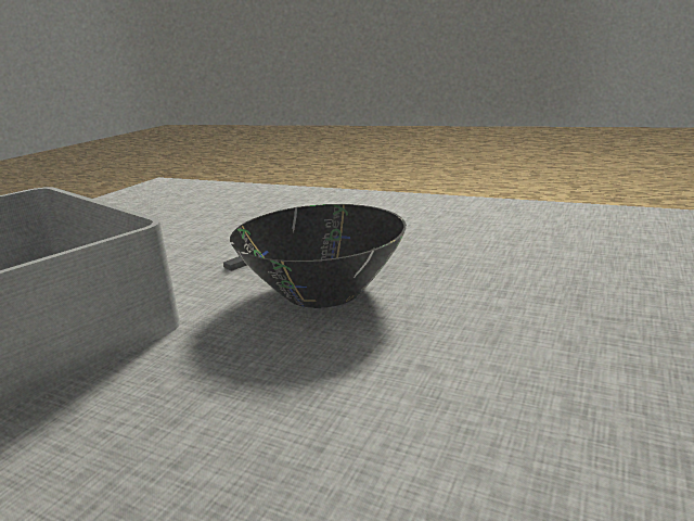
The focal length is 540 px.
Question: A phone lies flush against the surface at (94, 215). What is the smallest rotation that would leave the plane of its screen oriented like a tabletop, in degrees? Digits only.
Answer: 90

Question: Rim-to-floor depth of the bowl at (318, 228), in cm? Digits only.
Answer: 3.2

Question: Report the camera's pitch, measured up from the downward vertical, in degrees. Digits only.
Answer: 68

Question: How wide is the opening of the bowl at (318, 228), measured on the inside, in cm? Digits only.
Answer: 8.9

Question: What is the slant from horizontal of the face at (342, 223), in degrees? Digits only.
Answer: 58

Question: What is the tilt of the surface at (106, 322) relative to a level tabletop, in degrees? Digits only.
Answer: 90

